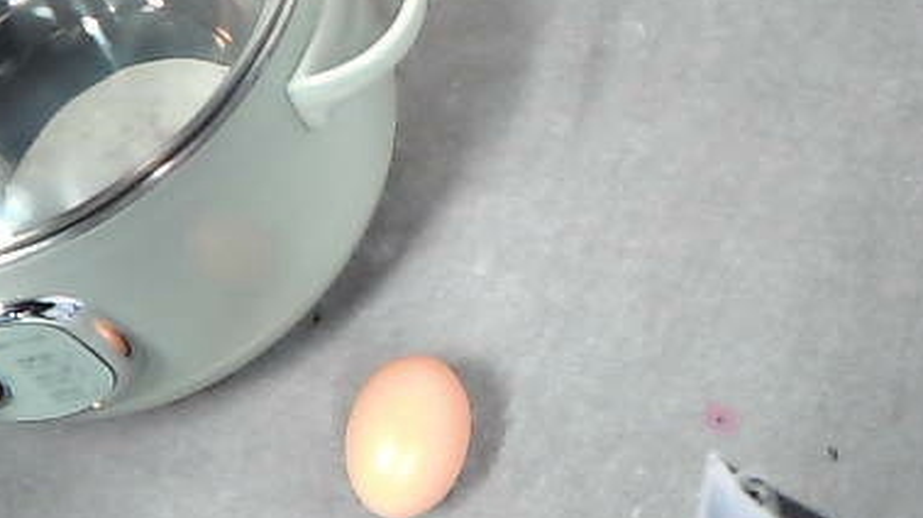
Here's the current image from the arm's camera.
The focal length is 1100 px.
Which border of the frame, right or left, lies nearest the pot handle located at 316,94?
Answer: left
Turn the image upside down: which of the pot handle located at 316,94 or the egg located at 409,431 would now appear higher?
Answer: the egg
